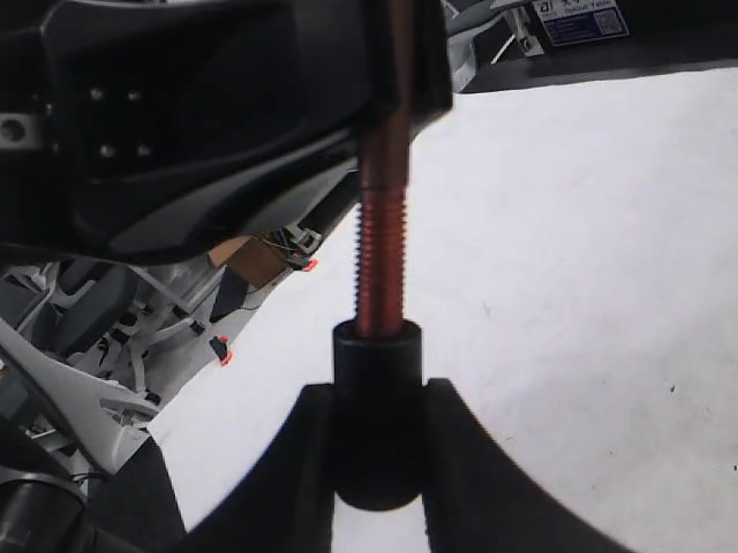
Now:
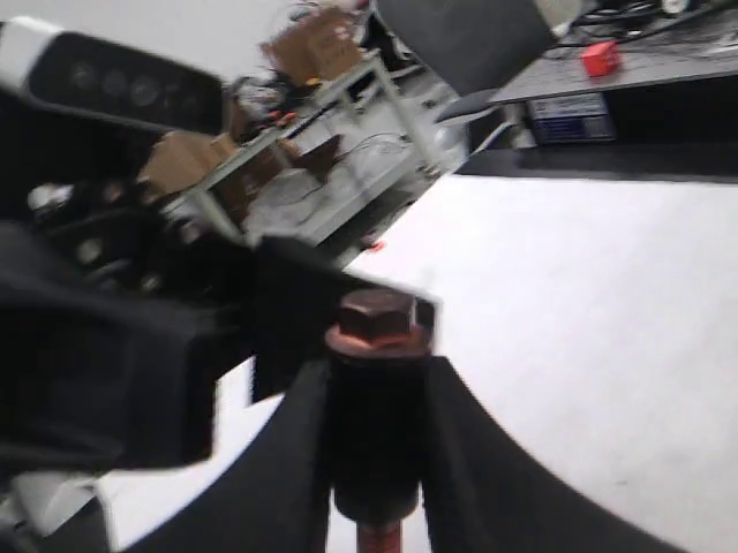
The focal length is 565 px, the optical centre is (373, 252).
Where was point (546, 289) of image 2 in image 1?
[566, 204]
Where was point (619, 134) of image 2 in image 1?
[631, 27]
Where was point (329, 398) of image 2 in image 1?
on the gripper
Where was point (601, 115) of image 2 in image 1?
[610, 9]
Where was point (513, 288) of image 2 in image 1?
[531, 207]
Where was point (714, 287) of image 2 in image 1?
out of view
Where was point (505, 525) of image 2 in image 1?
on the gripper
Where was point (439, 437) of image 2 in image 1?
on the gripper
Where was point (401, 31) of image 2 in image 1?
out of view
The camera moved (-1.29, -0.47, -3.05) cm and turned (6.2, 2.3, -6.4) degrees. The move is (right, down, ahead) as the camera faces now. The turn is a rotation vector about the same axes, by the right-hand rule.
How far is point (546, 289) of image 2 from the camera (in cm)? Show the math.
Match in image 1: (566, 204)
Lens distortion: small
Corrected for the turn = (566, 204) rotated by (-6.2, -2.3, 6.4) degrees = (541, 286)
Shift in x = 541 − 546 = -5 px, too small to triangulate
Estimated depth ≈ 55.6 cm
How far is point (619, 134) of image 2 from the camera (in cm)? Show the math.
Match in image 1: (631, 27)
Lens distortion: small
Corrected for the turn = (631, 27) rotated by (-6.2, -2.3, 6.4) degrees = (615, 125)
Shift in y = 125 − 134 = -9 px, too small to triangulate
Estimated depth ≈ 72.0 cm
